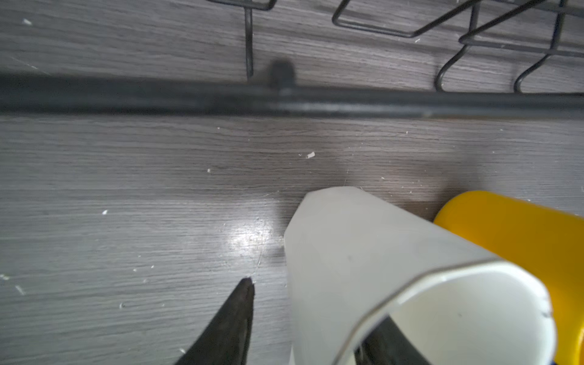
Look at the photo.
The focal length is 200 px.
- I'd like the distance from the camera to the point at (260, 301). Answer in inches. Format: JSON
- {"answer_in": 6.6}
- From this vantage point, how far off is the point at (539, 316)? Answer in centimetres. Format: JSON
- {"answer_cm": 6.4}
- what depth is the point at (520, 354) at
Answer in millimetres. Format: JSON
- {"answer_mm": 70}
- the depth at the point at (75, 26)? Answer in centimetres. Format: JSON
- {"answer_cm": 10.9}
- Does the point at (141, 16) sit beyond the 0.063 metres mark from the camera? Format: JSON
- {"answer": true}
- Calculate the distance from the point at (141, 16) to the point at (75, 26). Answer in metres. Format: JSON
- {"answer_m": 0.033}
